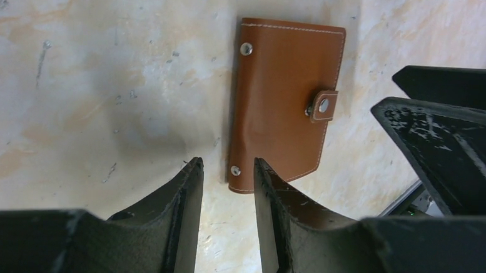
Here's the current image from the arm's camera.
In order to align with the brown leather card holder at (290,55), should the arm translate left or right?
Options: left | right
right
How far away from the fingertips is the silver snap at (246,48)?
Options: 64 mm | 41 mm
64 mm
Forward gap along the gripper's pointing direction between gripper tips and the brown leather card holder at (290,55)?
Options: 100 mm | 49 mm | 204 mm
49 mm
